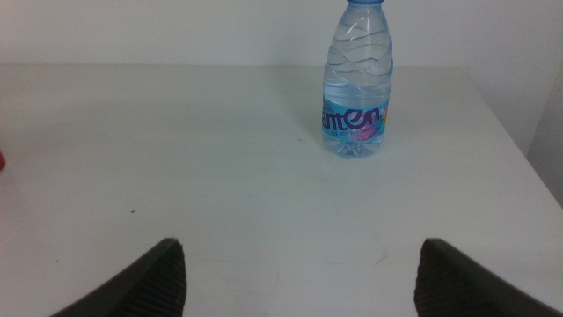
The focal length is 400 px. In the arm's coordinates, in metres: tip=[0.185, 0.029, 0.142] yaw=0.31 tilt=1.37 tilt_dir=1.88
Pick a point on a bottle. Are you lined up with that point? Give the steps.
Bottle: pixel (358, 69)
Going straight down, the gripper lands: below the image
Offset right in the image ~ 0.061 m
Offset up in the image ~ 0.258 m
Image right, in the arm's axes = (cos(yaw), sin(yaw)) = (cos(0.31), sin(0.31)) = (0.952, 0.305)
Image up, in the arm's axes = (-sin(yaw), cos(yaw)) = (-0.305, 0.952)
Move = offset right * image right + offset up * image up = 0.061 * (0.952, 0.305) + 0.258 * (-0.305, 0.952) = (-0.021, 0.264) m
Goal = tip + move = (0.185, 0.029) + (-0.021, 0.264) = (0.164, 0.293) m
Distance to move = sqrt((-0.021)**2 + 0.264**2) = 0.265 m
Lined up (within 0.02 m)? 0.265 >= 0.02, so no
